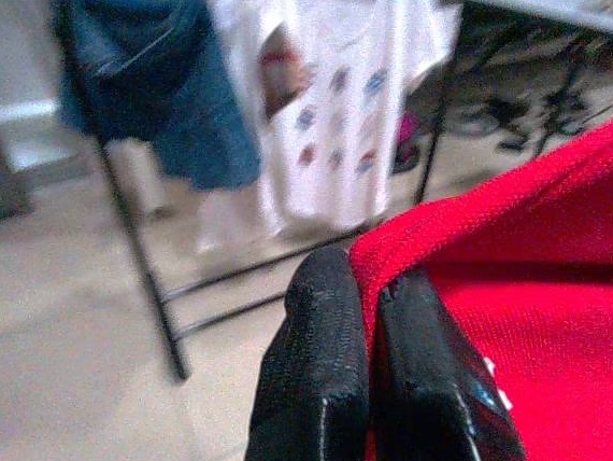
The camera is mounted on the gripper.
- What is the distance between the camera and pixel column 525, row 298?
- Roughly 9.7 cm from the viewpoint.
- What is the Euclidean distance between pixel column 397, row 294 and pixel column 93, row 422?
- Straight line: 103.1 cm.
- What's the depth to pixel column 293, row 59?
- Approximately 72.3 cm.
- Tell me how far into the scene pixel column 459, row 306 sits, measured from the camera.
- Roughly 9.4 cm from the viewpoint.
